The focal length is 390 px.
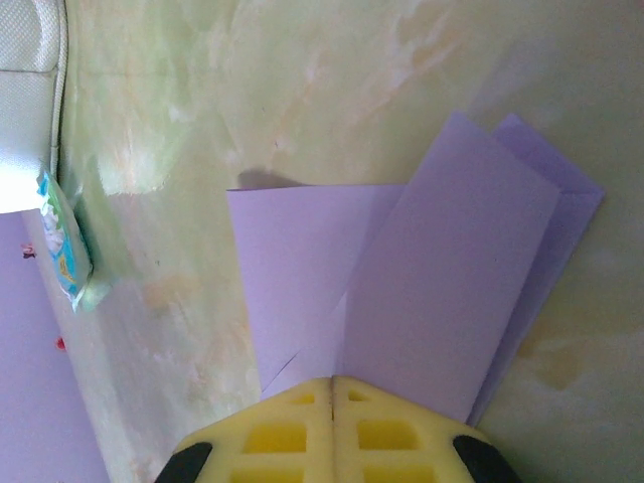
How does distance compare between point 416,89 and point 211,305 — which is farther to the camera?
point 211,305

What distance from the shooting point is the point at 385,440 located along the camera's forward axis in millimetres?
72

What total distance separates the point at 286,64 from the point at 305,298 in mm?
52

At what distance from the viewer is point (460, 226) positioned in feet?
0.198

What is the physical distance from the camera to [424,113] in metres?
0.061

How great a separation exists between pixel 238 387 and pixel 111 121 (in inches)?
5.05

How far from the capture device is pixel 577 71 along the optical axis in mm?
45

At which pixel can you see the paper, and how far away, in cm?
(443,272), 6.4 cm

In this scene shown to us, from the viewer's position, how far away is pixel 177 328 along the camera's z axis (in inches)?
6.88

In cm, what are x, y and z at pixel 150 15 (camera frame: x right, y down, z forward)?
(-5.4, -7.1, 12.1)

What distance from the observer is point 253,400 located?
0.438 ft

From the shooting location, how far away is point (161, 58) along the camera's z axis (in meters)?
0.122

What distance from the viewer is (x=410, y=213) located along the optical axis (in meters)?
0.066

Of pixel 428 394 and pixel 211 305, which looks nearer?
pixel 428 394

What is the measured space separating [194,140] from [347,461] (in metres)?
0.098

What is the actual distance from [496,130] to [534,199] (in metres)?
0.011

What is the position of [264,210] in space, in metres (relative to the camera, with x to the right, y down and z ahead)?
(-0.015, -0.008, 0.098)

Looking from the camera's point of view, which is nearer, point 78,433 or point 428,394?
point 428,394
